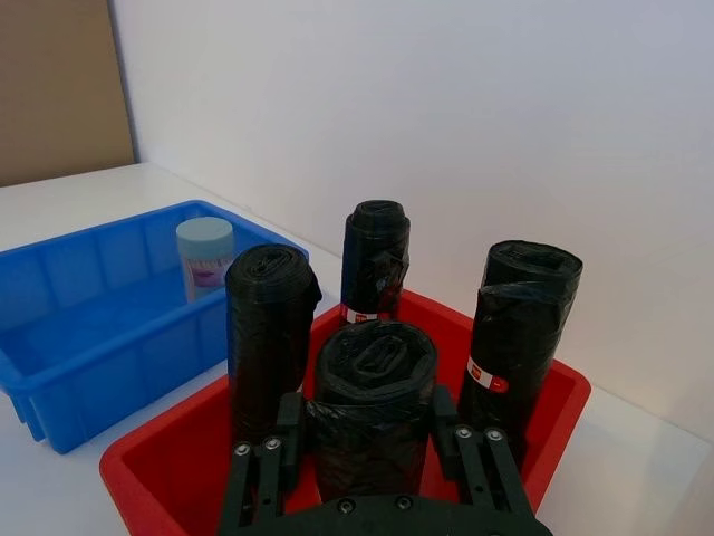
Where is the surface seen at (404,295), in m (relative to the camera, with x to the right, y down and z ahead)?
(0.041, 0.022, 0.367)

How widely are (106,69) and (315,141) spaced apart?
43.4 centimetres

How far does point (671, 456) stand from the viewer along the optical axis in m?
0.328

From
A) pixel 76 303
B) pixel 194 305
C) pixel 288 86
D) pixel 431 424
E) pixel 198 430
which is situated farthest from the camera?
pixel 288 86

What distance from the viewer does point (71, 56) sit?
0.653 m

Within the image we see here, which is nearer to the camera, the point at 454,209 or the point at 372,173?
the point at 454,209

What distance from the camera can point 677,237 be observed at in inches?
12.17

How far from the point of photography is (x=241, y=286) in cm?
18.3

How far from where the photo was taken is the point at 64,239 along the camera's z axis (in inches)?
15.14

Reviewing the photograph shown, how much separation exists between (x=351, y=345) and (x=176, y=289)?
35.8cm

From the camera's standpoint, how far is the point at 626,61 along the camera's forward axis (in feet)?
0.962

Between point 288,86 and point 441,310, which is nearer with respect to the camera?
point 441,310

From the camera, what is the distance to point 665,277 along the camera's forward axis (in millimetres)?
323

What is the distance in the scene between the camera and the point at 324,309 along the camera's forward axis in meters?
0.457

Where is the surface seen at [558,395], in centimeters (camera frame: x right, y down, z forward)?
(13.7, 8.5, 29.3)

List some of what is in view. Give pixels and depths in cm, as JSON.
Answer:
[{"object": "blue box", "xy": [67, 374], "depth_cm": 25.7}]

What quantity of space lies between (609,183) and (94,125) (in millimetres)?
748

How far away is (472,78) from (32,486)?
0.427m
